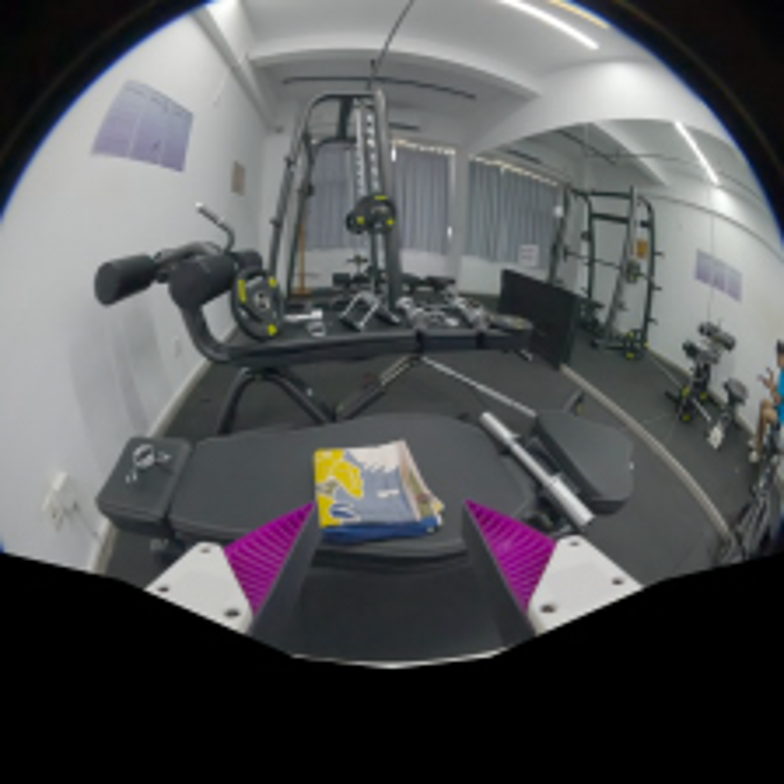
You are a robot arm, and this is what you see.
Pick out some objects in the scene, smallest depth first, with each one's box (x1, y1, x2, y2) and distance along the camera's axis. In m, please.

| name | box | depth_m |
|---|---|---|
| folded yellow blue towel | [315, 441, 444, 542] | 0.466 |
| black weight bench | [98, 413, 634, 570] | 0.473 |
| silver metal bar | [480, 413, 595, 528] | 0.544 |
| gray curtain | [304, 144, 368, 252] | 3.999 |
| gray curtain | [392, 147, 452, 256] | 4.042 |
| gray curtain | [466, 161, 556, 266] | 4.447 |

